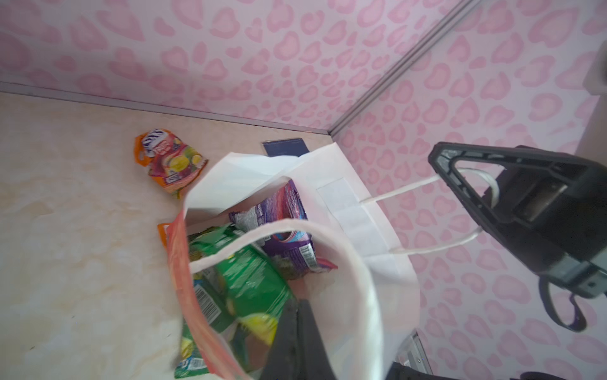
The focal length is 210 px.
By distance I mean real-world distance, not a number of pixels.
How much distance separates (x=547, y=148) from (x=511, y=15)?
1.054 ft

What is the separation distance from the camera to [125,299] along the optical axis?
1.226ft

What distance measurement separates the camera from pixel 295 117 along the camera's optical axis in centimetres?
80.8

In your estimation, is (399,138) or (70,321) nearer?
(70,321)

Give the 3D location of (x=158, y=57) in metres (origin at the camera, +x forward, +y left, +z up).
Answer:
(0.463, 0.300, 0.269)

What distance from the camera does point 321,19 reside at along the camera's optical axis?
509 mm

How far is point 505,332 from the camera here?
581 mm

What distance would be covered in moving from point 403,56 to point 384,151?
29.7 centimetres

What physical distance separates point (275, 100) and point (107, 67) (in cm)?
41.5

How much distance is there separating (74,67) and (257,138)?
0.42m

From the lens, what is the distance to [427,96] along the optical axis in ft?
2.25

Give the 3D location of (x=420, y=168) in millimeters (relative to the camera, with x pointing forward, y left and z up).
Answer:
(722, -423, 67)

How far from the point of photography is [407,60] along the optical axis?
0.70 meters

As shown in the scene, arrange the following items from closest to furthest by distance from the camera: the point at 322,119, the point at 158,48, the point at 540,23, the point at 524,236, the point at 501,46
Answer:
the point at 524,236
the point at 158,48
the point at 540,23
the point at 501,46
the point at 322,119

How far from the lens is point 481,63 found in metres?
0.58

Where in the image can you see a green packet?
(253, 279)

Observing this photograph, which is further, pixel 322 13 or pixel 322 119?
pixel 322 119

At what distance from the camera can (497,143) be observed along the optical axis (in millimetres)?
570

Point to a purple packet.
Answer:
(285, 211)
